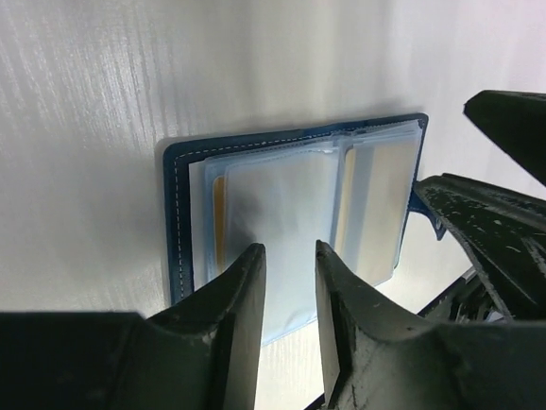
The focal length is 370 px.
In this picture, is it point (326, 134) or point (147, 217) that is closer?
point (147, 217)

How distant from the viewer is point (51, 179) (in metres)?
0.103

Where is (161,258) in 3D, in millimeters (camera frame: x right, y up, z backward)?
(-40, -19, -135)

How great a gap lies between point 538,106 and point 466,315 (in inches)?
12.51

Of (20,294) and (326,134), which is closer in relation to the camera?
(20,294)

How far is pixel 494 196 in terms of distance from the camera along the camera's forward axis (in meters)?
0.113

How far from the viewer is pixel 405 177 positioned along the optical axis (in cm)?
20.6

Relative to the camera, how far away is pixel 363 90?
0.557ft

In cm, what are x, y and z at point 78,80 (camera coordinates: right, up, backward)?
(-5.1, 3.3, -9.8)

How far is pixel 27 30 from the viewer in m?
0.088

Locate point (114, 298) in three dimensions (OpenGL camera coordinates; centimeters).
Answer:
(-5.5, -3.3, -12.9)

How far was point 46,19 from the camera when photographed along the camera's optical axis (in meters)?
0.089

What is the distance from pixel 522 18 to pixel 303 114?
20.5cm

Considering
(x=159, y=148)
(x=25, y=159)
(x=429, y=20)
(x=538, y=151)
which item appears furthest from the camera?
(x=429, y=20)

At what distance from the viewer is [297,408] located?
24.6 cm

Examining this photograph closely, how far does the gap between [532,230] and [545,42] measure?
0.267 m

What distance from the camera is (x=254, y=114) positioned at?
13.7 cm

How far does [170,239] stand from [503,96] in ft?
0.444

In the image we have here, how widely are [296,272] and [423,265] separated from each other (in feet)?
0.524

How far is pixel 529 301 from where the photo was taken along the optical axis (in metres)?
0.127

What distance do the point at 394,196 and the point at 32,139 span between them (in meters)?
0.171

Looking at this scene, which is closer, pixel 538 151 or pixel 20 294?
pixel 20 294

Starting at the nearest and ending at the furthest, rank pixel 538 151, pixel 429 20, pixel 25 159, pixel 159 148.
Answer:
pixel 25 159 < pixel 159 148 < pixel 538 151 < pixel 429 20
